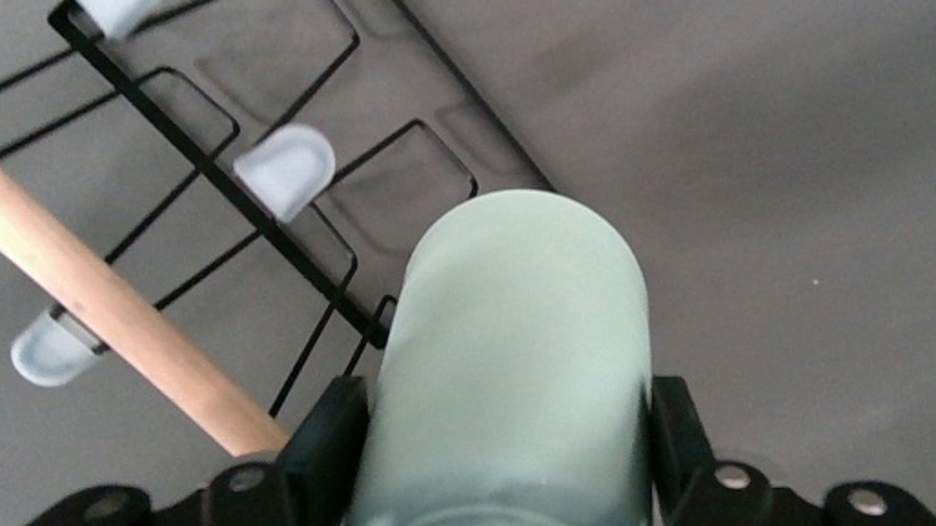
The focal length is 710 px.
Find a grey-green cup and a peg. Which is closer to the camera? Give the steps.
Grey-green cup: at (505, 386), depth ≈ 13.6 cm
Peg: at (284, 168), depth ≈ 18.7 cm
Depths: 13.6 < 18.7
Answer: grey-green cup
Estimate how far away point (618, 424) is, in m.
0.134
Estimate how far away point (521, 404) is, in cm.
13.1
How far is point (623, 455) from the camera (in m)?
0.130
